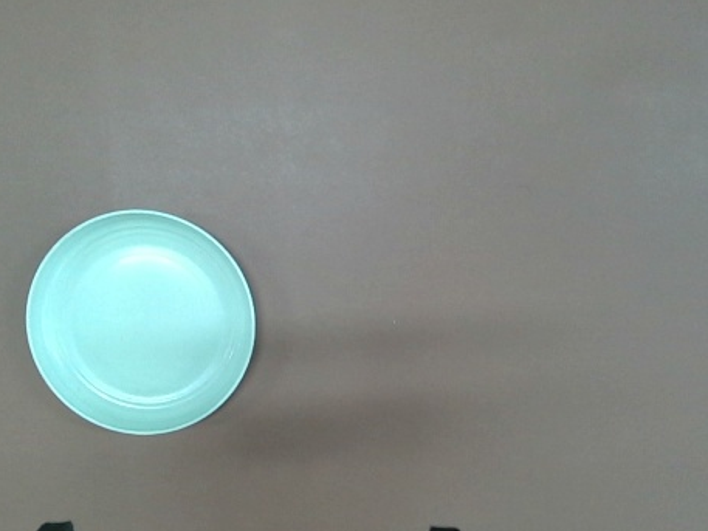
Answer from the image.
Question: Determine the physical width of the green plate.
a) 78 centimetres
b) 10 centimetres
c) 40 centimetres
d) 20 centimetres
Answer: d

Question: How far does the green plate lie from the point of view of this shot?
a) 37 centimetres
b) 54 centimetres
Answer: b

